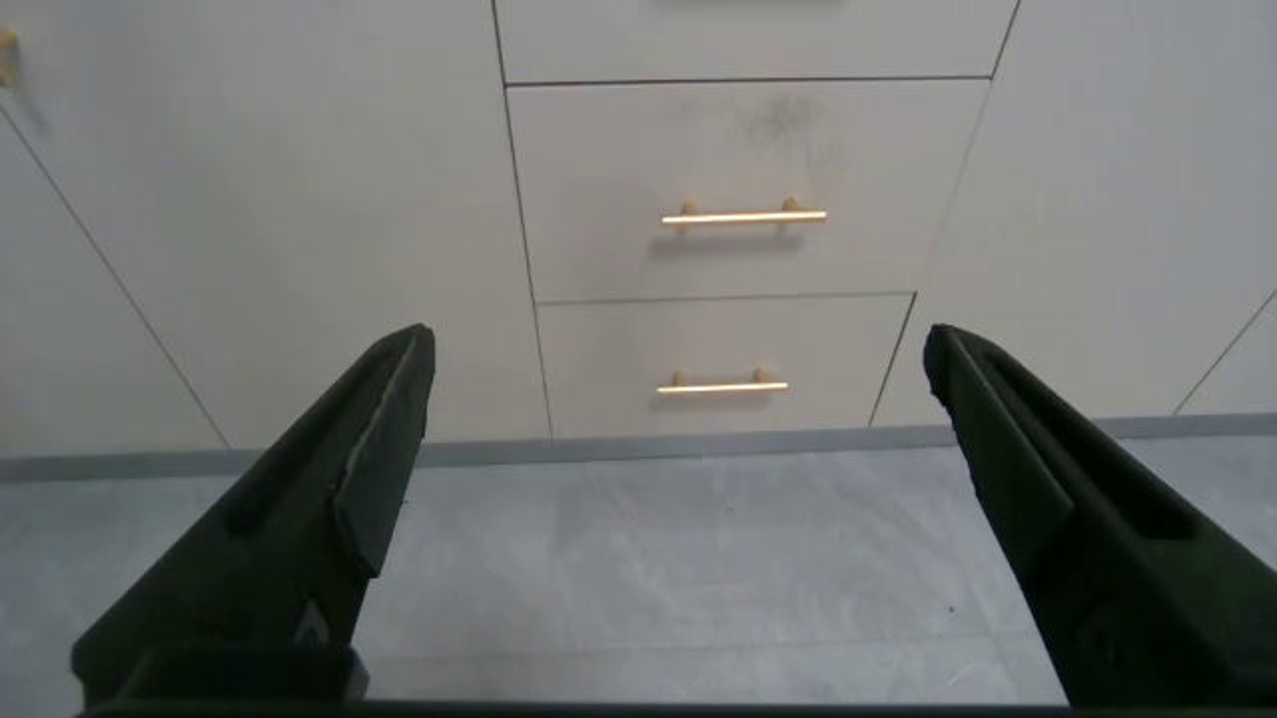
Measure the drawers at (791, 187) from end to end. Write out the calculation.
Real size: about 42.4 cm
Opposite edges: (522, 196), (949, 183)
Size in the image = sqrt((949 - 522)^2 + (196 - 183)^2) = 427 px
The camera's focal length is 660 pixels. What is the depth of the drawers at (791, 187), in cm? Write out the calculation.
Distance = focal length * real size / size in the image = 660 * 42.4 / 427 = 65.5 cm
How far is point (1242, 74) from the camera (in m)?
0.61
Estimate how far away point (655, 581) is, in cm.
73.8
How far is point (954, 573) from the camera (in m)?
0.76
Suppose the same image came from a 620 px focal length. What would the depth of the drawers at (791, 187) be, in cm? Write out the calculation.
Distance = focal length * real size / size in the image = 620 * 42.4 / 427 = 61.6 cm
